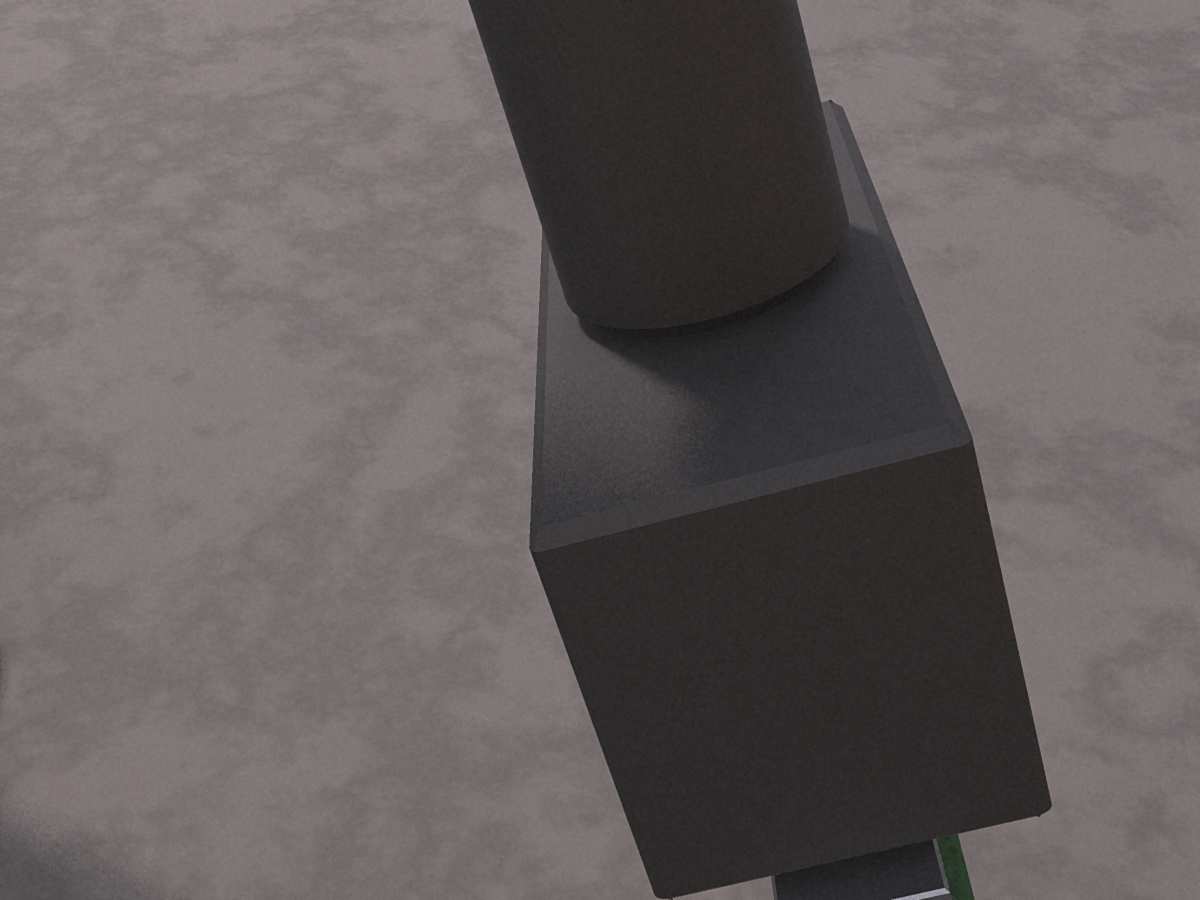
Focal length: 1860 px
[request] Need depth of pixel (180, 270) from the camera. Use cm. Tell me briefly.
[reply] Estimated at 66.9 cm.
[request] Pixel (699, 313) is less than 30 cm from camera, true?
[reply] Yes
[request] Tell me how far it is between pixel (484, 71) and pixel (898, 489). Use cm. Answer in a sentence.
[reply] They're about 60.6 cm apart.
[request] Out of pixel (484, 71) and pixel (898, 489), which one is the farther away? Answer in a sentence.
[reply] It would be pixel (484, 71).
